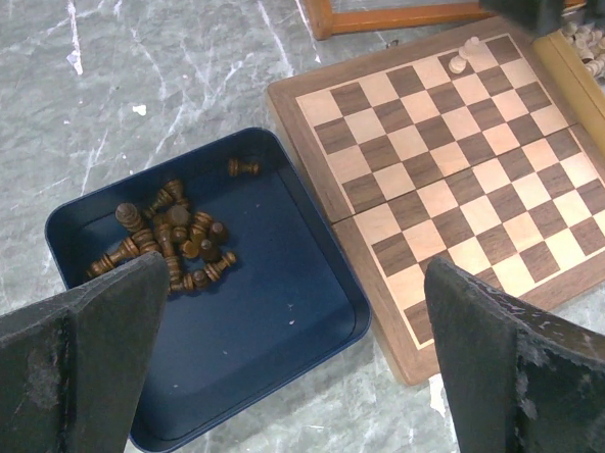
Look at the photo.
Question: Measure the sideways offset of the blue tray seen at [289, 310] from the jaws. (in centimeters)
Answer: 1.4 to the left

Question: How far sideways must you move the gripper to be aligned with the tan tray seen at [591, 106], in centimeters?
Answer: 28.1 to the right

Question: If the hand keeps moving straight where it points, how far until the fingertips are level with the tan tray seen at [591, 106], in centimeters? Number only.
Answer: 27.7

Question: If the end effector travels 4cm straight along where it's pointed, does it stop short of the blue tray seen at [289, 310]? True or false?
Answer: true

